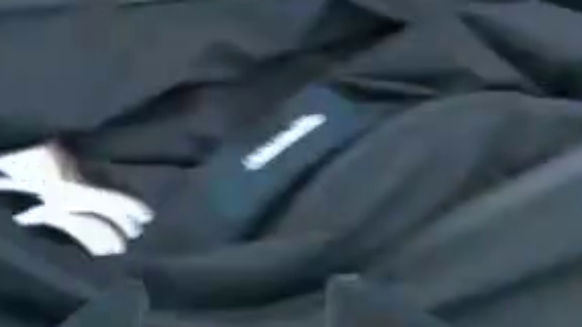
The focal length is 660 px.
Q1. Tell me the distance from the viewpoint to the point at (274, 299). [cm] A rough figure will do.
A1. Depth: 22 centimeters.

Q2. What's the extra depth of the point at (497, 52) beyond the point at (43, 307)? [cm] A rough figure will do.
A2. Just about 6 centimeters.

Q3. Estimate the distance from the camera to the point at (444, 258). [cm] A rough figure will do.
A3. I'd estimate 22 centimeters.

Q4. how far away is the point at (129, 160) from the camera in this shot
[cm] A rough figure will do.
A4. Close to 26 centimeters.

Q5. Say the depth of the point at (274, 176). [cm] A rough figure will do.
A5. Looks like 24 centimeters.

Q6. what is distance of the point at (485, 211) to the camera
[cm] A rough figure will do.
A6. It's roughly 23 centimeters from the lens.

